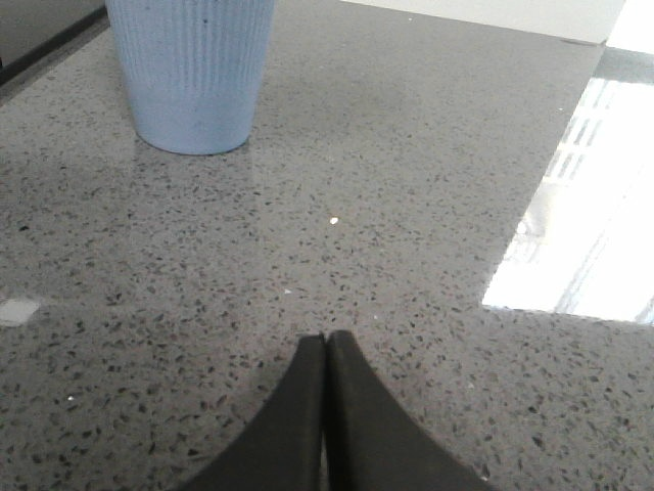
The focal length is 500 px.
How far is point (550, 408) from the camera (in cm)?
15.2
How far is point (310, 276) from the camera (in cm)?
18.2
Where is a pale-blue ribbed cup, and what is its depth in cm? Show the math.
Pixel: (191, 55)
Edge pixels: (124, 77), (261, 77)
Apparent size = 261 - 124 = 137 px
Actual size ~ 5.9 cm
Distance = focal length * actual size / apparent size = 500 * 5.9 / 137 = 21.5 cm
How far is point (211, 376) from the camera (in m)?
0.142
